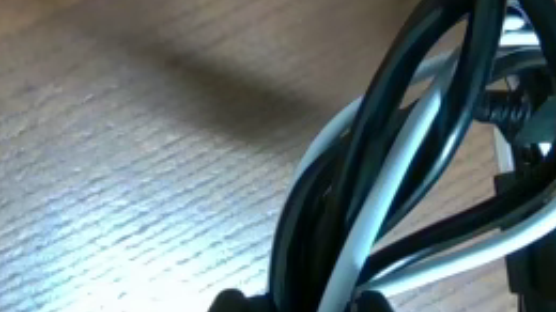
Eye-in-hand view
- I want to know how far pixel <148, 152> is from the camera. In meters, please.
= 0.205
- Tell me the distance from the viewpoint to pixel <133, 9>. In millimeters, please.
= 196
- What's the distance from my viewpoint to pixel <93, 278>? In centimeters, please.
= 20.8
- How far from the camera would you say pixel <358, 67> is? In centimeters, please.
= 21.9
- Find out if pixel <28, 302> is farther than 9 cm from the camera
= yes
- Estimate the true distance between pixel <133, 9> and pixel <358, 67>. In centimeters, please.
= 7.2
